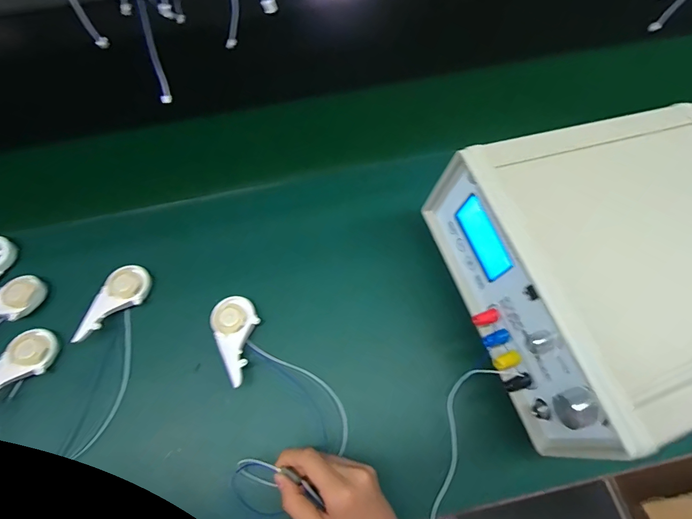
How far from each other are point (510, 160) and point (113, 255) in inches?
17.08

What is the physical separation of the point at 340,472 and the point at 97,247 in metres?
0.380

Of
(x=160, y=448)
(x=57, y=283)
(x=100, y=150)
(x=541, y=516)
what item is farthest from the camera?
(x=541, y=516)

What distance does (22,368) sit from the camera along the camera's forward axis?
39.7cm

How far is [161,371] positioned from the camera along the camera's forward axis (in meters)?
0.422

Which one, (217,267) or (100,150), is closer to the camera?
(217,267)

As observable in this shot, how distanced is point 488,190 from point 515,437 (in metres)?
0.264

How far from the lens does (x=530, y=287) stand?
308 millimetres

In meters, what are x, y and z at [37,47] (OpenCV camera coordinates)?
(-0.697, -0.479, 0.883)

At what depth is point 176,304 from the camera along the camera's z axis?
0.456 meters

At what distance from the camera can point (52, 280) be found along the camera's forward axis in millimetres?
443

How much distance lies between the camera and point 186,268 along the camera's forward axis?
476mm

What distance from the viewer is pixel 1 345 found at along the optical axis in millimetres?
410

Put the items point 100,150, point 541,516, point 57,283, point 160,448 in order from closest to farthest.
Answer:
point 160,448
point 57,283
point 100,150
point 541,516

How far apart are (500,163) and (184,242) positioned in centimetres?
36.9

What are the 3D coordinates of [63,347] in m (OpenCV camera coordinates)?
(-0.304, 0.095, 0.421)

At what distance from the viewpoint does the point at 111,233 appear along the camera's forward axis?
48.0 cm

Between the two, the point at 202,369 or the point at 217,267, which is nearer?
the point at 202,369

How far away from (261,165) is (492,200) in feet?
1.393

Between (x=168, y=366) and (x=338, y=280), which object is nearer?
(x=168, y=366)

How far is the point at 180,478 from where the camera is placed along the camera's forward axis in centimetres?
37.9

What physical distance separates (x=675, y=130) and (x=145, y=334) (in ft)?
1.895

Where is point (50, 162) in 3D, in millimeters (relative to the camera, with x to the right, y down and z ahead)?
(-474, -156, 628)
